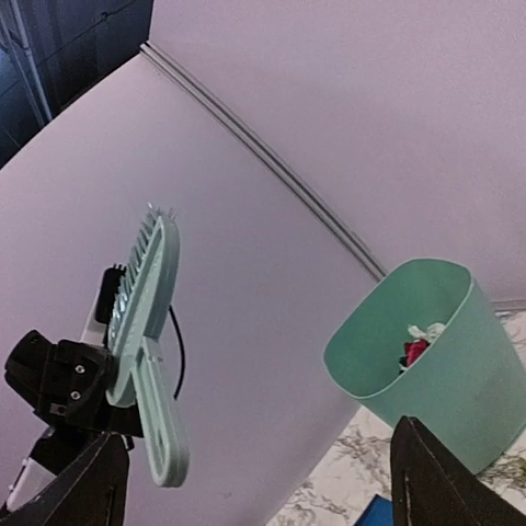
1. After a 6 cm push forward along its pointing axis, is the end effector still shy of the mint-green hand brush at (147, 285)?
yes
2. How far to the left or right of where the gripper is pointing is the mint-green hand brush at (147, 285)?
5.2 cm to the left
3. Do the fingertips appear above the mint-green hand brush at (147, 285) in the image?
no
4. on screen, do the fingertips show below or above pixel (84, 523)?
above
